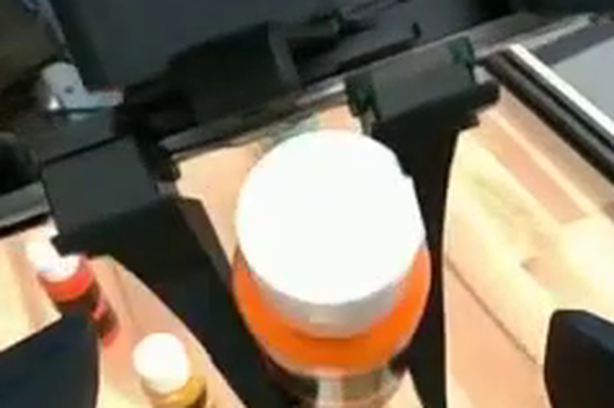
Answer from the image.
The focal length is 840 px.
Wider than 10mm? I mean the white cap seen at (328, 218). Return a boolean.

True

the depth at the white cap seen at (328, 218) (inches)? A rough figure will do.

5in

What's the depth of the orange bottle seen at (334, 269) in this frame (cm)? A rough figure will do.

12cm

